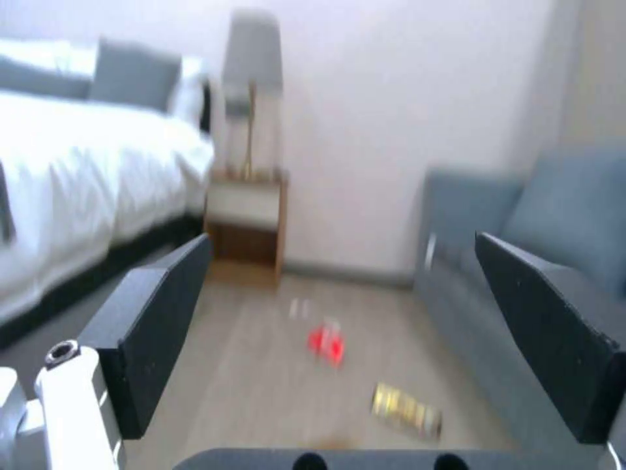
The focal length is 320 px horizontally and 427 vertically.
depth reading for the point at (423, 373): 1.20m
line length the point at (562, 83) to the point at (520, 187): 0.57m
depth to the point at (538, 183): 1.61m
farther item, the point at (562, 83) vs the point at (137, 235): the point at (562, 83)
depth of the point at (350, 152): 1.93m
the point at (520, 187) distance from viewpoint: 1.75m
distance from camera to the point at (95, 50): 1.73m
